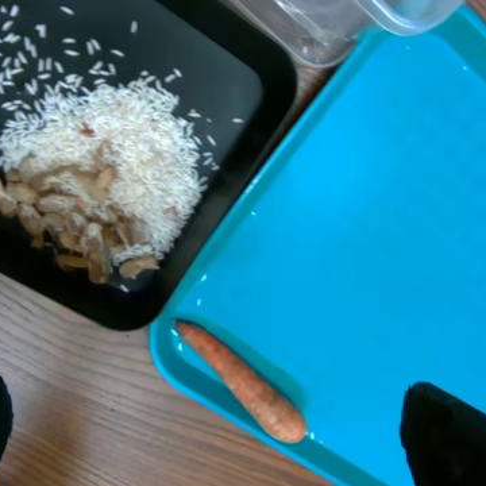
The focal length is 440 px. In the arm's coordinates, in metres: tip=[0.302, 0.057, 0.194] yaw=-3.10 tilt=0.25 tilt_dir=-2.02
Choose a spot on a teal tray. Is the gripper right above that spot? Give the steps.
Teal tray: pixel (417, 257)
Where the gripper would land: (170, 226)
Error right in the image ≈ 0.176 m
Error up in the image ≈ -0.025 m
Image right, in the arm's axes = (cos(yaw), sin(yaw)) = (cos(-3.10), sin(-3.10)) = (-0.999, -0.042)
Image up, in the arm's axes = (-sin(yaw), cos(yaw)) = (0.042, -0.999)
Move = error right · image right + error up · image up = 0.176 · (-0.999, -0.042) + (-0.025) · (0.042, -0.999) = (-0.177, 0.018) m
Target = tip + move = (0.302, 0.057) + (-0.177, 0.018) = (0.125, 0.075) m
Distance to move = √((-0.177)² + 0.018²) = 0.178 m
Lined up (within 0.02 m)? 0.178 ≥ 0.02, so no
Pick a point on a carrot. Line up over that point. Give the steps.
Carrot: pixel (277, 416)
Where the gripper would land: (170, 226)
Error right in the image ≈ 0.071 m
Error up in the image ≈ -0.130 m
Image right, in the arm's axes = (cos(yaw), sin(yaw)) = (cos(-3.10), sin(-3.10)) = (-0.999, -0.042)
Image up, in the arm's axes = (-sin(yaw), cos(yaw)) = (0.042, -0.999)
Move = error right · image right + error up · image up = 0.071 · (-0.999, -0.042) + (-0.130) · (0.042, -0.999) = (-0.076, 0.127) m
Target = tip + move = (0.302, 0.057) + (-0.076, 0.127) = (0.226, 0.184) m
Distance to move = √((-0.076)² + 0.127²) = 0.148 m
Lined up before the move (within 0.02 m)? 0.148 ≥ 0.02, so no
